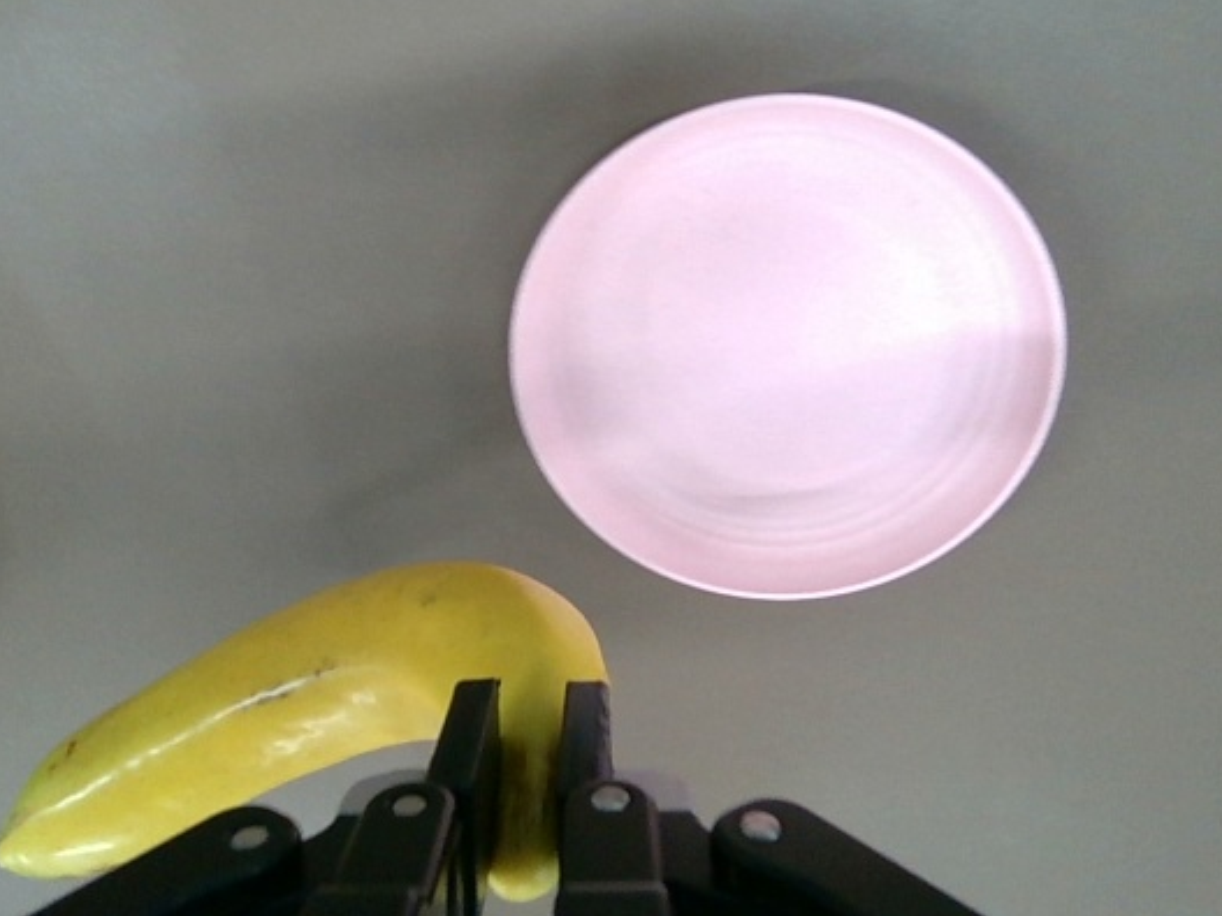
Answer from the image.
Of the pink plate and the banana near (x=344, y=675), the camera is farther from the pink plate.
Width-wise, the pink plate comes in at 19.9 cm.
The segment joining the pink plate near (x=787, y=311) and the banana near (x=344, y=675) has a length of 21.9 cm.
